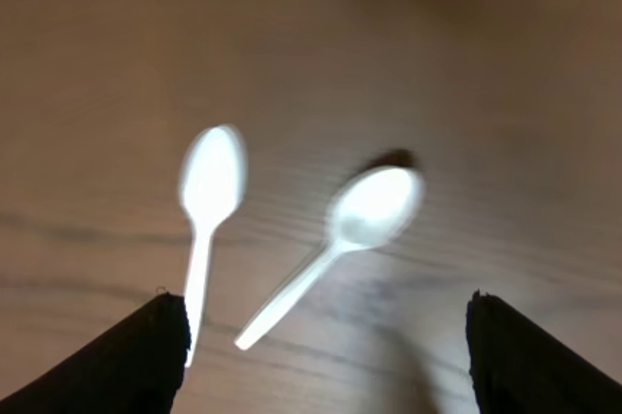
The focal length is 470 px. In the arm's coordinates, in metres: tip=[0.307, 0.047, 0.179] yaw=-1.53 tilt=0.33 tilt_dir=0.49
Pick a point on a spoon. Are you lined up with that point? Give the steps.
Spoon: pixel (371, 209)
Spot straight below the gripper: (368, 160)
Gap right in the picture ≈ 0.003 m
Gap up in the picture ≈ -0.029 m
Picture right, in the arm's axes = (cos(yaw), sin(yaw)) = (cos(-1.53), sin(-1.53)) = (0.041, -0.999)
Picture up, in the arm's axes = (-sin(yaw), cos(yaw)) = (0.999, 0.041)
Move = gap right × picture right + gap up × picture up = 0.003 × (0.041, -0.999) + (-0.029) × (0.999, 0.041) = (-0.029, -0.004) m
Goal = tip + move = (0.307, 0.047) + (-0.029, -0.004) = (0.278, 0.043) m
Distance to move = √((-0.029)² + (-0.004)²) = 0.029 m
Lined up (within 0.02 m)? 0.029 ≥ 0.02, so no
